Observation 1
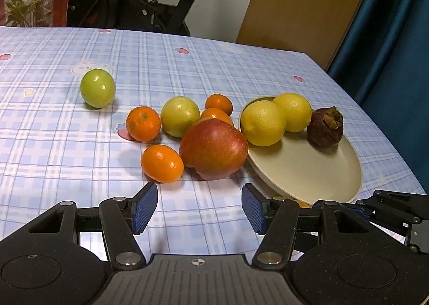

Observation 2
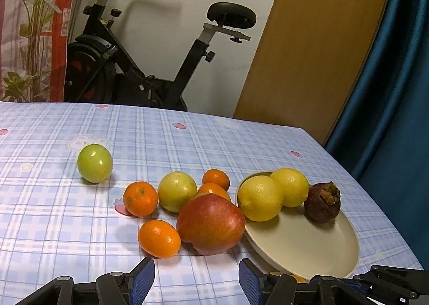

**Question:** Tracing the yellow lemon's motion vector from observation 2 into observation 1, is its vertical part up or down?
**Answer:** up

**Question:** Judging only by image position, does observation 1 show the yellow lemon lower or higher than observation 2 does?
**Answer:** higher

